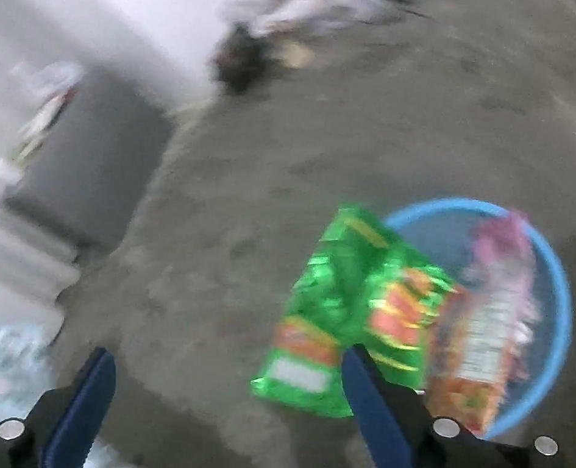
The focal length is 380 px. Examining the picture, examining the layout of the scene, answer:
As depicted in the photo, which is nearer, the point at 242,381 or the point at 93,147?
the point at 242,381

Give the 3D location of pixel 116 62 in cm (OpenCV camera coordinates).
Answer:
(-53.9, -57.7, 104.8)

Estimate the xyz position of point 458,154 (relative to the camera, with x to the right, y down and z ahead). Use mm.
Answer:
(309, -144, 618)

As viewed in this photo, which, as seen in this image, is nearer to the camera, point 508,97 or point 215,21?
point 508,97

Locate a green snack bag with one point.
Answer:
(350, 310)

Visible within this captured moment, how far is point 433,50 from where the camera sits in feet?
2.598

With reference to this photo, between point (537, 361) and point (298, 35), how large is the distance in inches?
44.00

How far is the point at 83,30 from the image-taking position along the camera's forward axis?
44.93 inches

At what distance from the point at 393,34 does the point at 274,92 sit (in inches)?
15.30

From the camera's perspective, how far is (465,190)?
1.890 feet

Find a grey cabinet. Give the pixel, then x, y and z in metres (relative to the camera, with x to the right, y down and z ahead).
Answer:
(94, 176), at (-0.577, -0.183, 1.016)

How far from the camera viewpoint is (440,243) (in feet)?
1.363

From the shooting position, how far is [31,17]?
3.307ft

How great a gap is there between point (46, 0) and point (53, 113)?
1.884 ft

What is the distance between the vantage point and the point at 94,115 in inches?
39.37

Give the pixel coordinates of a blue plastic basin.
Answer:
(554, 298)

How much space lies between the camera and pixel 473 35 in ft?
2.458

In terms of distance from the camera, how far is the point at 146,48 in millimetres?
1172

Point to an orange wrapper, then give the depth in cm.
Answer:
(475, 347), 31.9 cm

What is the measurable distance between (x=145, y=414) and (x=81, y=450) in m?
0.698

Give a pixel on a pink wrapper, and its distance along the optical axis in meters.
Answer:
[502, 237], 0.336 meters
